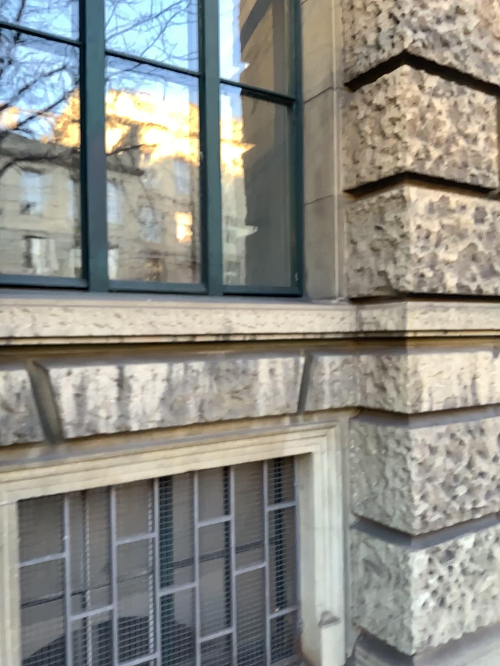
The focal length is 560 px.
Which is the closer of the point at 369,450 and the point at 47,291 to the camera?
the point at 47,291

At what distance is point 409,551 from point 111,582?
48.2 inches

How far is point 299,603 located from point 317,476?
64cm

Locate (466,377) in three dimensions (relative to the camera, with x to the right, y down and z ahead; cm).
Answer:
(97, 23, 249)

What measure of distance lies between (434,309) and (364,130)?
0.86 m

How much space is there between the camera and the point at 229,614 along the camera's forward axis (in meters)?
2.42

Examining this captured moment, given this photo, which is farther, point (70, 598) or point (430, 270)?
point (430, 270)

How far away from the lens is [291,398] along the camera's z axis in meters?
2.39

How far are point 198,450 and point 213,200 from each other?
111cm

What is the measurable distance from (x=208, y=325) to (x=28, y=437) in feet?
2.45

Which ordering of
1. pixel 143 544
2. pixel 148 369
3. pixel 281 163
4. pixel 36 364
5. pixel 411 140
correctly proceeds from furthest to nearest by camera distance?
pixel 281 163 > pixel 411 140 > pixel 143 544 > pixel 148 369 > pixel 36 364

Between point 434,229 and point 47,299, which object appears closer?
point 47,299

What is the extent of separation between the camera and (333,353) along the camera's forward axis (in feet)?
8.06

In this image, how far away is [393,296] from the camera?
96.2 inches

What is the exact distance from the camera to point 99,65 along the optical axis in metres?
2.31

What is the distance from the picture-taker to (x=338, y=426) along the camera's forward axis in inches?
100

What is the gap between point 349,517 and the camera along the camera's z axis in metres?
2.56

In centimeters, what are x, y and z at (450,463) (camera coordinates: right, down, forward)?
(89, 61, 246)

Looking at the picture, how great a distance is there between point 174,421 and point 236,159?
2.16 m

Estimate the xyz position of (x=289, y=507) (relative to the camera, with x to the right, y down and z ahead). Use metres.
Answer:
(0.19, 0.87, 2.66)

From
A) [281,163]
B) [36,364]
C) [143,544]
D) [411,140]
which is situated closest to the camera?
[36,364]

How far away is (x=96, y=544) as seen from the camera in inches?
88.0

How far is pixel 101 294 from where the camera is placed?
81.1 inches
